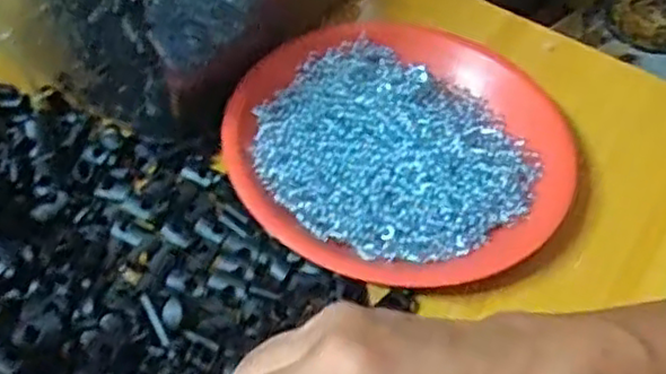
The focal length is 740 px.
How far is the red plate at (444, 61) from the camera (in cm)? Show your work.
Endpoints: (220, 153), (577, 153)
Real size: about 20.3 cm
Size in the image = 577 - 220 = 357 px
Distance = focal length * real size / size in the image = 740 * 20.3 / 357 = 42.1 cm
